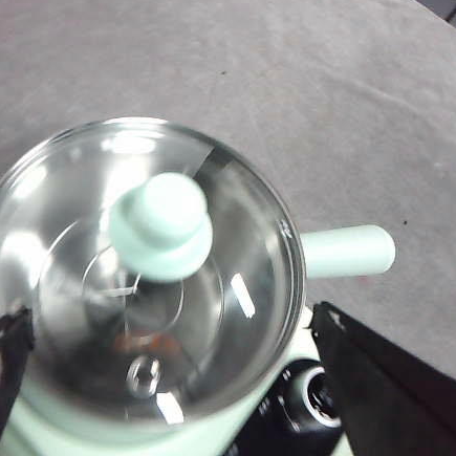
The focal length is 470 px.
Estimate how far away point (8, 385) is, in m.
0.108
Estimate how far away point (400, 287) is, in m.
0.430
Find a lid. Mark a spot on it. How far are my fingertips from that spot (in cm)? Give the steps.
Where the fingertips would meet: pixel (177, 319), depth ≈ 12.3 cm
Lid: pixel (134, 235), depth ≈ 20.6 cm
Ahead = object depth - fingertip depth = 20.6 - 12.3 = 8.3 cm
Right of the fingertips ≈ -1.8 cm
Down from the fingertips ≈ -1.6 cm
Total distance = √(ahead² + right² + down²) = √(8.3² + (-1.8)² + (-1.6)²) = 8.6 cm
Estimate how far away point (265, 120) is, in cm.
50.3
